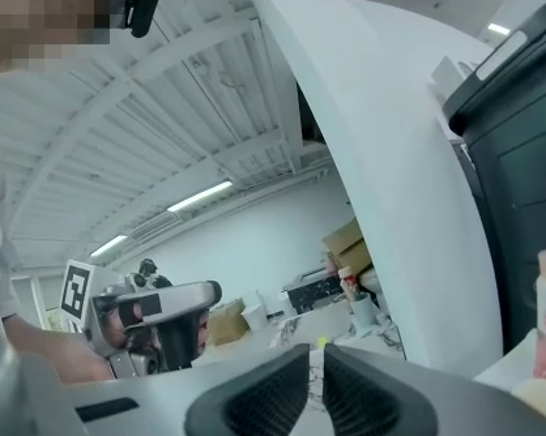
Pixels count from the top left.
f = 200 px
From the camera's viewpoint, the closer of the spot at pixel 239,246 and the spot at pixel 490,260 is the spot at pixel 490,260.
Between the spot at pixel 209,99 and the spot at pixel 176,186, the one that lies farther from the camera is the spot at pixel 176,186.
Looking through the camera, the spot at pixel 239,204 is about 4.17m away.
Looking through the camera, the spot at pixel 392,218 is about 0.35m away.
